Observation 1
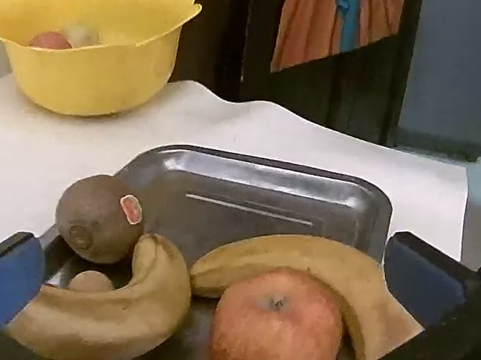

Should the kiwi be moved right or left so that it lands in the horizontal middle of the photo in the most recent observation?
Right

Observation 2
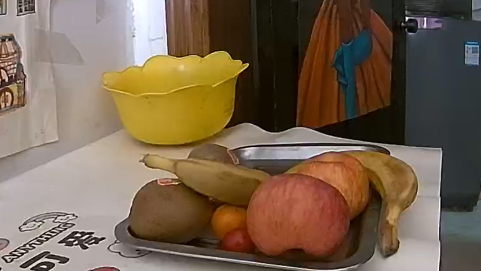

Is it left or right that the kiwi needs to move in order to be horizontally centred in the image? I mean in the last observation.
Right

